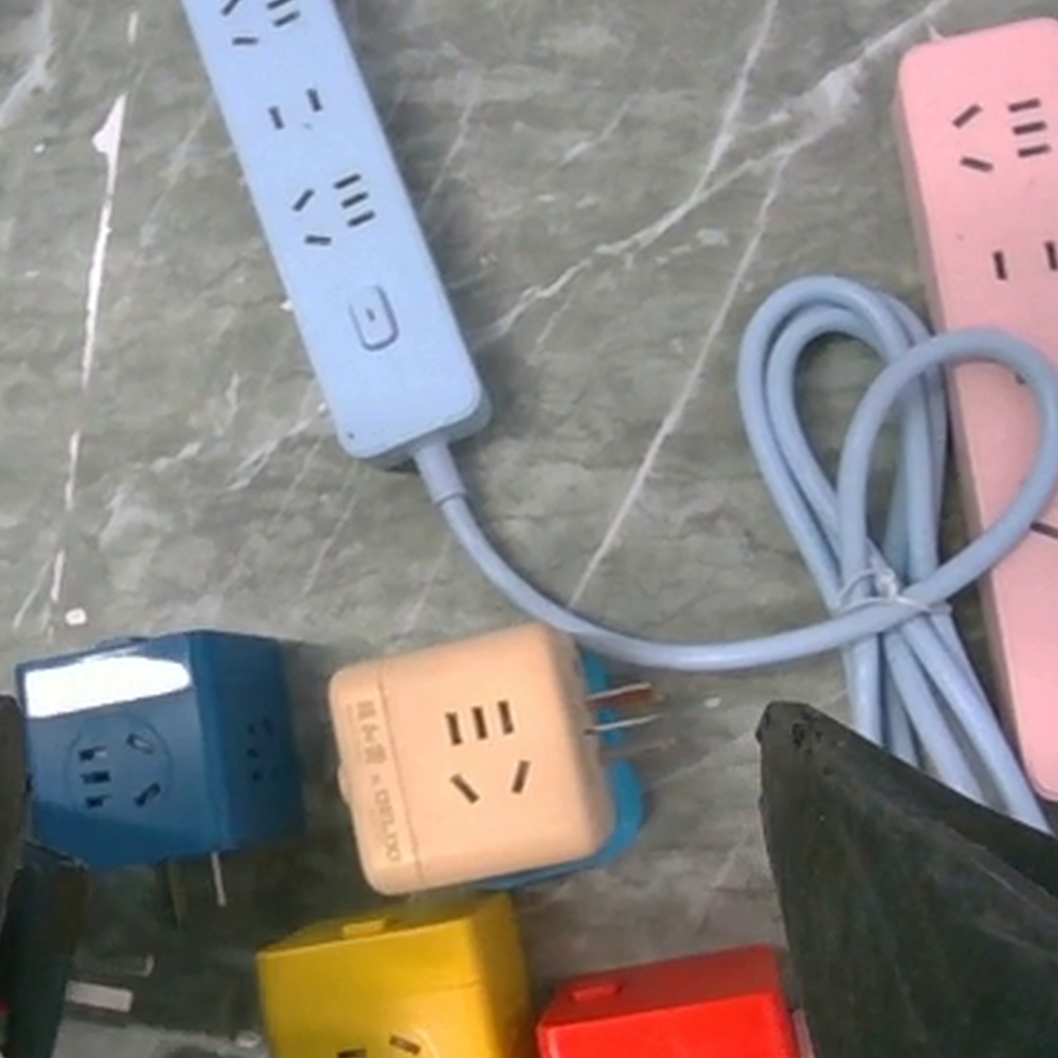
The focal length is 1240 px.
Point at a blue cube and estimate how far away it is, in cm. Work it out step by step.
Location: (164, 759)
Edge pixels: (146, 640), (175, 858)
Apparent size = sqrt((175 - 146)^2 + (858 - 640)^2) = 220 px
Physical size ≈ 5.8 cm
Depth = focal length * physical size / apparent size = 1240 * 5.8 / 220 = 32.7 cm
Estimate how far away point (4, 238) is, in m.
0.424
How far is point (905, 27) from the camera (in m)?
0.360
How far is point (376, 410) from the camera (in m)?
0.357
